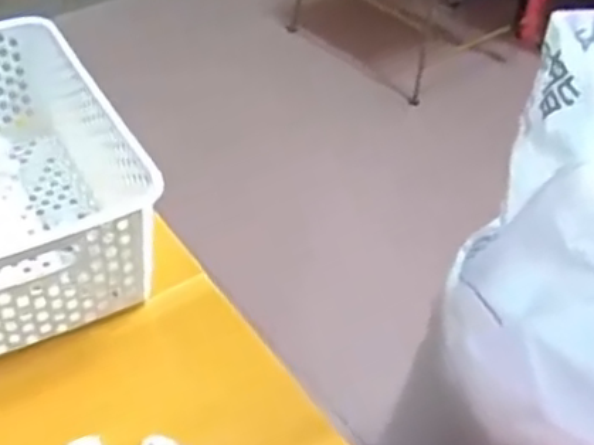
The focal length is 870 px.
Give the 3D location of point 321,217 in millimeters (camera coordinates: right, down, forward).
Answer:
(56, -12, 2078)

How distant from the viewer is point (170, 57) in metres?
2.181

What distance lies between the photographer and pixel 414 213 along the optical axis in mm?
1862

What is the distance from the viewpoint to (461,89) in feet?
5.682

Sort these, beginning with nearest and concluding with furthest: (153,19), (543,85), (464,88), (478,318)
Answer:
1. (543,85)
2. (478,318)
3. (464,88)
4. (153,19)

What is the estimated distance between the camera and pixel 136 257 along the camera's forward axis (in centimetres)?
62.1

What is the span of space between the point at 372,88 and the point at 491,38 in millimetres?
276

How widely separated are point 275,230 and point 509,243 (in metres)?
1.499

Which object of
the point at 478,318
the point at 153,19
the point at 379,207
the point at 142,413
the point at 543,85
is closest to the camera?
the point at 142,413

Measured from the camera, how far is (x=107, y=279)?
611mm

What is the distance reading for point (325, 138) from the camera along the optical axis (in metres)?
2.000

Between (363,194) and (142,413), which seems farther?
(363,194)

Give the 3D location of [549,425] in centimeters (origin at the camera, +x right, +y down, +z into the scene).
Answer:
(20.8, 16.9, 75.0)

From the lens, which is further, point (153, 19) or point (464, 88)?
point (153, 19)

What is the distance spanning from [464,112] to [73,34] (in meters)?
1.084

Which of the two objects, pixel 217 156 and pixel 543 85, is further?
pixel 217 156

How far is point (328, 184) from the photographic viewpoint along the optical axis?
2.041 meters

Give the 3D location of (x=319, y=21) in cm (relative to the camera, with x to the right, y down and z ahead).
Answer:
(4.8, -43.5, 187.7)

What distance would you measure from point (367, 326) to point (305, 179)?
37.7 cm

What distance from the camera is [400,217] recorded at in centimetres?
189.7

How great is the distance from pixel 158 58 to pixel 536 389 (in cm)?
165.3

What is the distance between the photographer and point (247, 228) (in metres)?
2.237

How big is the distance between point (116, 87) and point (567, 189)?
1.812m
